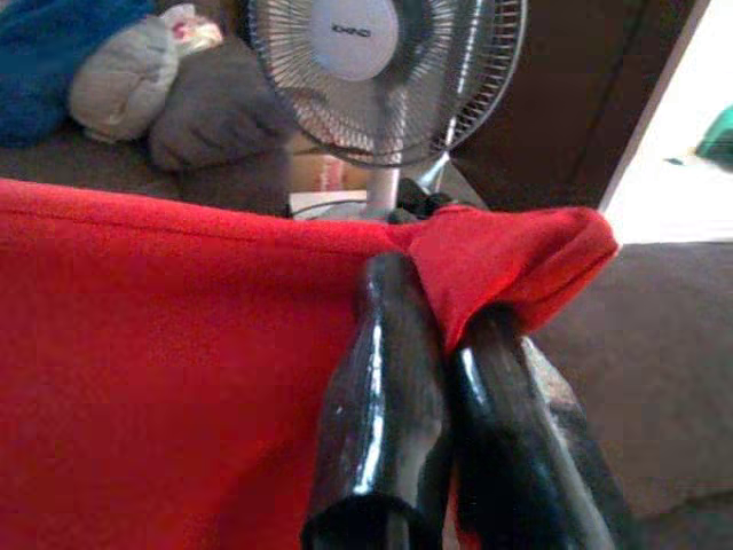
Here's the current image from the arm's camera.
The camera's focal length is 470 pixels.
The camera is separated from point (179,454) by 10 centimeters.
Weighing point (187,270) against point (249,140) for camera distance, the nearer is point (187,270).
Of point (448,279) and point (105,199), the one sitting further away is point (105,199).
